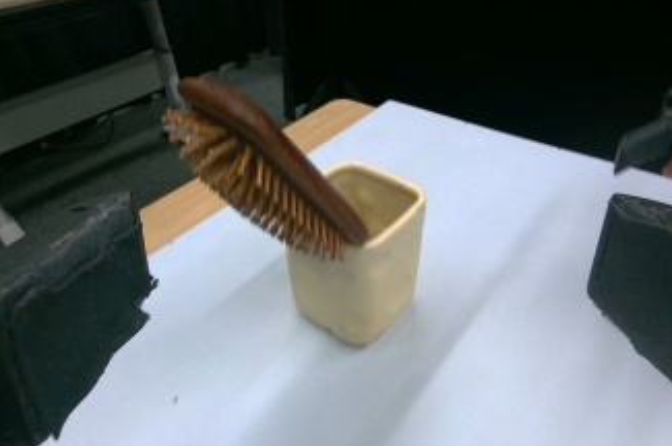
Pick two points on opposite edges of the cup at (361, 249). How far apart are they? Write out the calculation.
True size ~ 12.6 cm
Endpoints: (323, 327), (396, 178)
Size in the image = sqrt((396 - 323)**2 + (327 - 178)**2) = 166 px
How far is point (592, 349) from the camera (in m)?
0.340
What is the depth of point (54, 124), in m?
1.503
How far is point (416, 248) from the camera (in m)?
0.328
